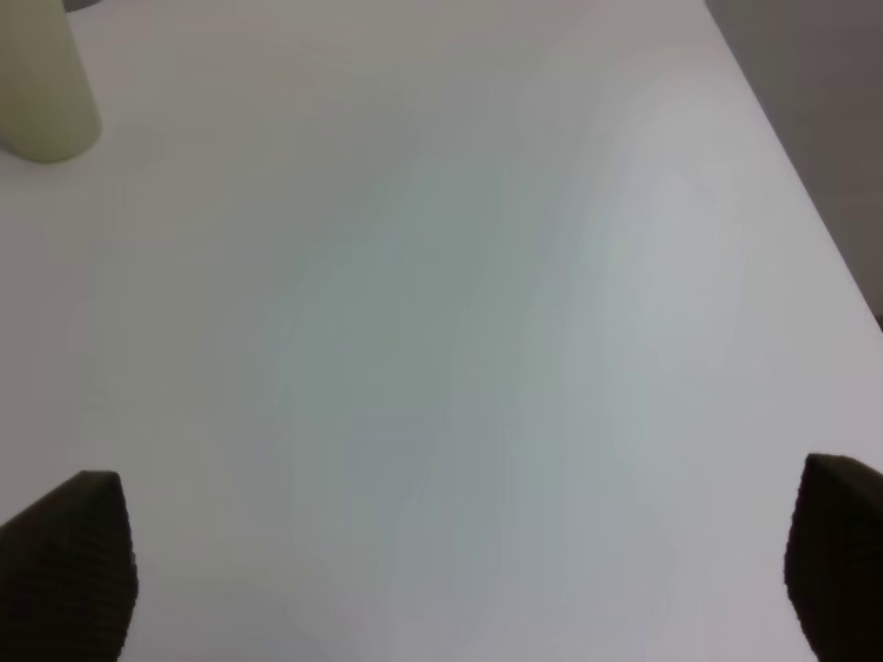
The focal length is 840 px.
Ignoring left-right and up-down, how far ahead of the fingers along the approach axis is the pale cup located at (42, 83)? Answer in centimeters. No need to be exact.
The axial distance from the jaws to the pale cup located at (42, 83) is 39 centimeters.

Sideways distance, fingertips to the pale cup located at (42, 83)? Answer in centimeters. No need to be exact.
The horizontal offset in the image from the tool tip to the pale cup located at (42, 83) is 21 centimeters left.

